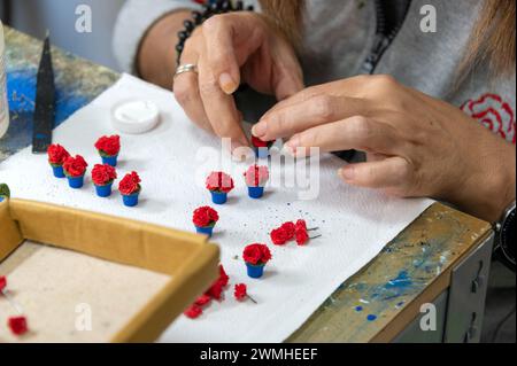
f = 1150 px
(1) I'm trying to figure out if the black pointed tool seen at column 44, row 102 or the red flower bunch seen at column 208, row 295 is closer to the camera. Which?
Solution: the red flower bunch
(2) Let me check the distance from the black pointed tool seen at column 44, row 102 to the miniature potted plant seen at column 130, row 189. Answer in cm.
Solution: 16.1 cm
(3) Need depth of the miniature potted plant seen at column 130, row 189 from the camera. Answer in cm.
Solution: 88.7 cm
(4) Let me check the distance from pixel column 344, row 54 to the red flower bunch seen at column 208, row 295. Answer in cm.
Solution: 39.4 cm
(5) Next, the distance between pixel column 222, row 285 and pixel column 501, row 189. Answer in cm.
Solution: 29.7 cm
